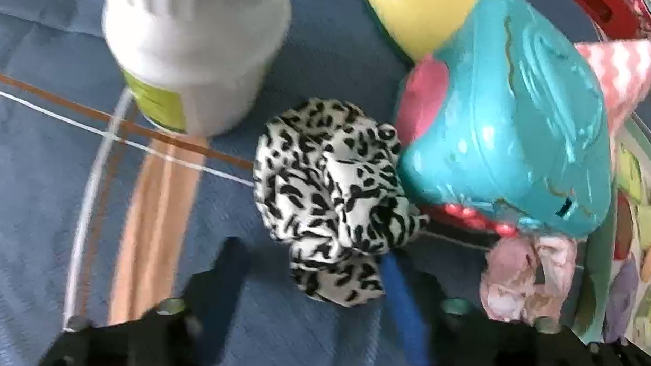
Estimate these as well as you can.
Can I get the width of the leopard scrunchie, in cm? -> 5.2 centimetres
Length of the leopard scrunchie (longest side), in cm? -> 8.5 centimetres
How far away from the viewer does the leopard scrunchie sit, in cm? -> 10.4 centimetres
